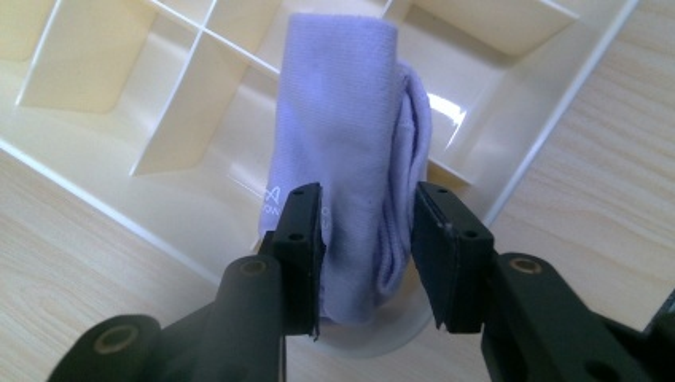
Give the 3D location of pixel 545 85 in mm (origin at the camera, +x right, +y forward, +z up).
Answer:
(65, 107, 33)

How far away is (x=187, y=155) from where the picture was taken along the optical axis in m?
0.166

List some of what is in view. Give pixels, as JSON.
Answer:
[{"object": "cloth", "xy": [351, 159]}]

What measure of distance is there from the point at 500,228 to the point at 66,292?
0.247 m

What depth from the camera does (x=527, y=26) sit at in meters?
0.131

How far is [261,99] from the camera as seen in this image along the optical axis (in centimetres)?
17.6

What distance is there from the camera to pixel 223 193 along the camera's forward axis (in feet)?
0.557

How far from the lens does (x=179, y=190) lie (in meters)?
0.148

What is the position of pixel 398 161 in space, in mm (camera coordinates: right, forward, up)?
(17, 93, 8)

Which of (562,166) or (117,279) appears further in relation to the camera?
(117,279)

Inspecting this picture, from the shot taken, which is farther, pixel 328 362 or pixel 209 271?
pixel 328 362

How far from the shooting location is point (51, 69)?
0.145 meters

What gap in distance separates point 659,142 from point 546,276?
15.0 cm

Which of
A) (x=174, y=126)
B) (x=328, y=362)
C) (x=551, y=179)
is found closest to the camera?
(x=174, y=126)

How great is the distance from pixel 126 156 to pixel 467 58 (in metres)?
0.161

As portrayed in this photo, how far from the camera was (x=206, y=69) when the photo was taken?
143 mm

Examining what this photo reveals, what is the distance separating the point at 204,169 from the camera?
180 millimetres

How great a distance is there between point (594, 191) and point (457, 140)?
0.069 m
